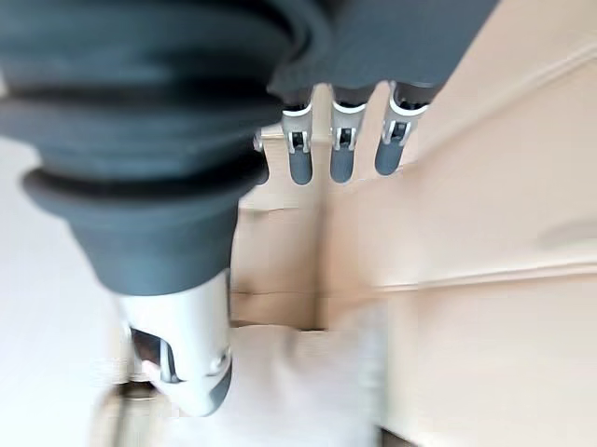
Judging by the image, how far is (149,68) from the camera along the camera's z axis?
4.2 cm

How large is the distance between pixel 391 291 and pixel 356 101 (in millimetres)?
397

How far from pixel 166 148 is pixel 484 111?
1.378 feet

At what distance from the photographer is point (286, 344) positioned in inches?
19.02

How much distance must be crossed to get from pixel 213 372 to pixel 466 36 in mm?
122

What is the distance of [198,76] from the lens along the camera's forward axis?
0.151 feet

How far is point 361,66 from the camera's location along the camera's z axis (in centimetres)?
7.3

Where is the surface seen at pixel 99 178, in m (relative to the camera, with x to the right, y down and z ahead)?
(-0.031, -0.010, 0.050)

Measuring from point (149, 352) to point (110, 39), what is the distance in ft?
0.253

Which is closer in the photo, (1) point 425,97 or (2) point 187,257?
(2) point 187,257

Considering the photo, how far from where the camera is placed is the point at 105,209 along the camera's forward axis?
50 millimetres

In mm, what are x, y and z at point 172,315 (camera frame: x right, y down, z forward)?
(-27, 19, 71)

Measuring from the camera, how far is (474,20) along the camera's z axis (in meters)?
0.061

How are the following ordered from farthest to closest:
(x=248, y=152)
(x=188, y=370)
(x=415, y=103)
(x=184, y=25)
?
(x=415, y=103), (x=188, y=370), (x=248, y=152), (x=184, y=25)

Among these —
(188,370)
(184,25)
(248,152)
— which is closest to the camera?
(184,25)

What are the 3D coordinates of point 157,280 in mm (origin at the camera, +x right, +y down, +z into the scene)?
(-26, 9, 60)

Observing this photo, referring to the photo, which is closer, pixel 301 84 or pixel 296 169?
pixel 301 84

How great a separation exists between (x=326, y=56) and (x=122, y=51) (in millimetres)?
46

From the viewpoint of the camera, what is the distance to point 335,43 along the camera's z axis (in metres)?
0.065

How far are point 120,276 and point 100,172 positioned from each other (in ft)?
0.075

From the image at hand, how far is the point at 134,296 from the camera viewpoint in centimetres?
6.4

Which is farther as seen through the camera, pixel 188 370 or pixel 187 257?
pixel 188 370

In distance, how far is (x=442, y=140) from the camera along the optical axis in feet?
1.338
